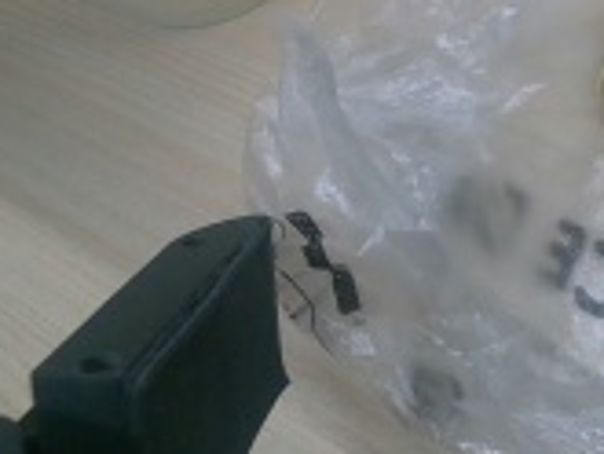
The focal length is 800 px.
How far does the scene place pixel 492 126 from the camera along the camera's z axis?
0.537 ft

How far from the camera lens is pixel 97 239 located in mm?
183

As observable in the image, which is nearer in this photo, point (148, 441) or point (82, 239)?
point (148, 441)

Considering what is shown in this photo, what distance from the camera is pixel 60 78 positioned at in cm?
21.5

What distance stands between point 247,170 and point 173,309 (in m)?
0.09

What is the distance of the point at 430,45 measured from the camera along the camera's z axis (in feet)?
0.59

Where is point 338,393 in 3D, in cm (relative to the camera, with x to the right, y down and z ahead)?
(0.7, 3.0, 14.5)

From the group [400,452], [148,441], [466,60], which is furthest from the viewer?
[466,60]

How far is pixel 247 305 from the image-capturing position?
0.292 ft

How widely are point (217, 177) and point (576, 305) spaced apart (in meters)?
0.08

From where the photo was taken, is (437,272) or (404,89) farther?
(404,89)

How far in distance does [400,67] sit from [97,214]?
7.4 centimetres

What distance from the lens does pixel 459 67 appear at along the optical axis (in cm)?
17.5

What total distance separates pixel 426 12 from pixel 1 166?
0.345 feet

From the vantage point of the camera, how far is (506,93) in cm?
16.7

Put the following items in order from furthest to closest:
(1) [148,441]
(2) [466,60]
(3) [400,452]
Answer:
(2) [466,60]
(3) [400,452]
(1) [148,441]

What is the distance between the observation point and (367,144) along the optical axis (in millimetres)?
169

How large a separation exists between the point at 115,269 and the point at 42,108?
56 millimetres

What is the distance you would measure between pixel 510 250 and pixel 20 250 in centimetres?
10.6

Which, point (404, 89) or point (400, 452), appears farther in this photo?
point (404, 89)

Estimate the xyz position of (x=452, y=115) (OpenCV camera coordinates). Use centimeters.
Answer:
(3.2, -2.4, 16.8)

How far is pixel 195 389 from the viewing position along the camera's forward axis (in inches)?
3.01

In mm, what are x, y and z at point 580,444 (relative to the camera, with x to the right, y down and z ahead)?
(45, 36, 125)
